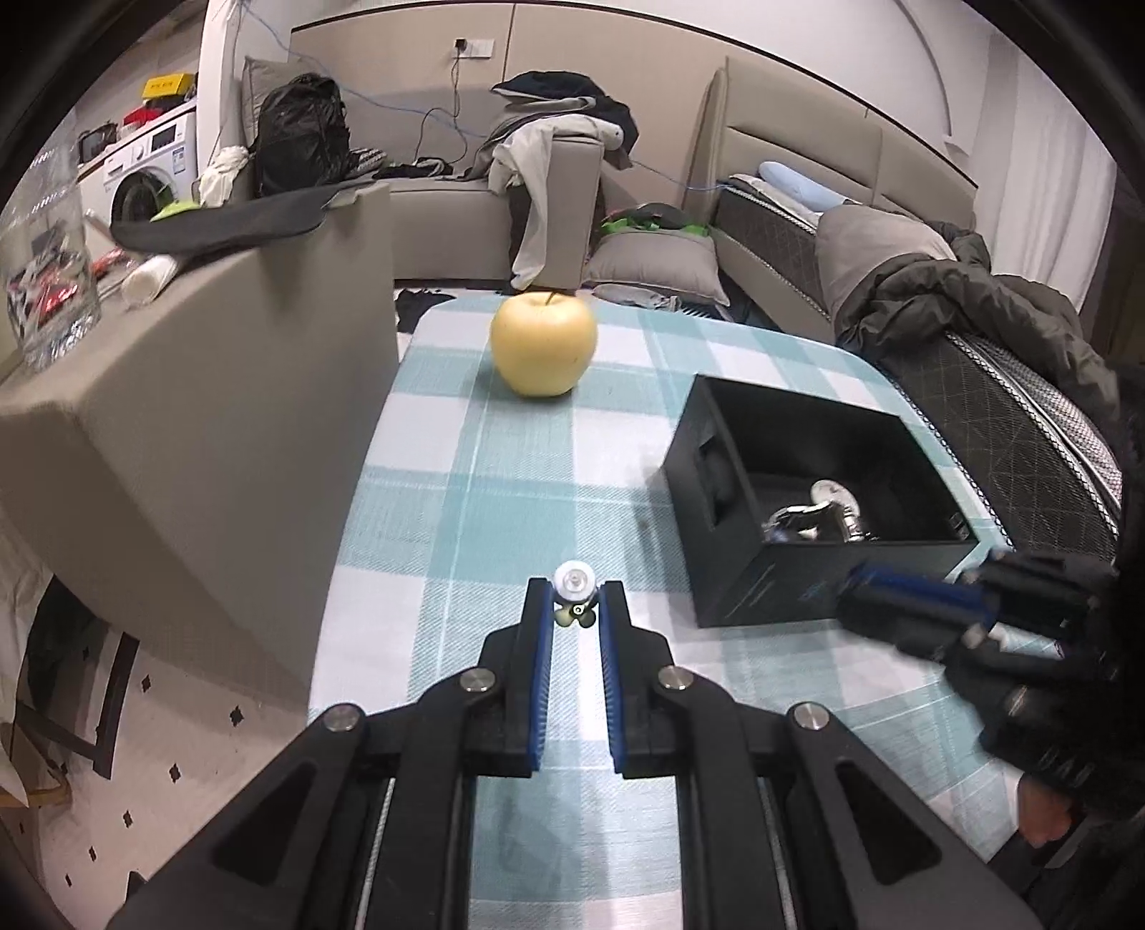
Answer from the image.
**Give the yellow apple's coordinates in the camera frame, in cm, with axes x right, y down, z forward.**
(-1.8, -9.4, 26.4)

